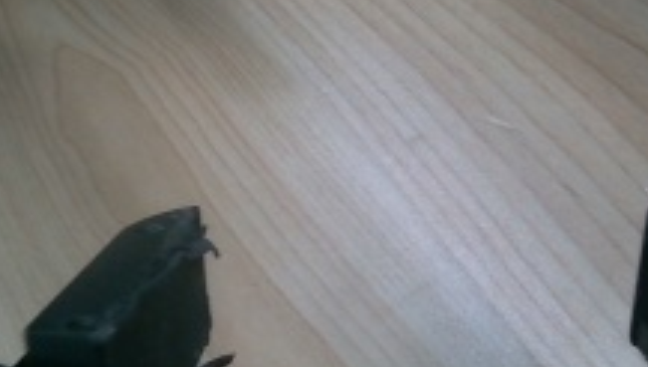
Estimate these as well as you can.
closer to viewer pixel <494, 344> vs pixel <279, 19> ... pixel <494, 344>
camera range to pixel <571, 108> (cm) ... 16.4
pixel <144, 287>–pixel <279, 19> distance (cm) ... 13.3
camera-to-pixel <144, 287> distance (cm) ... 7.5
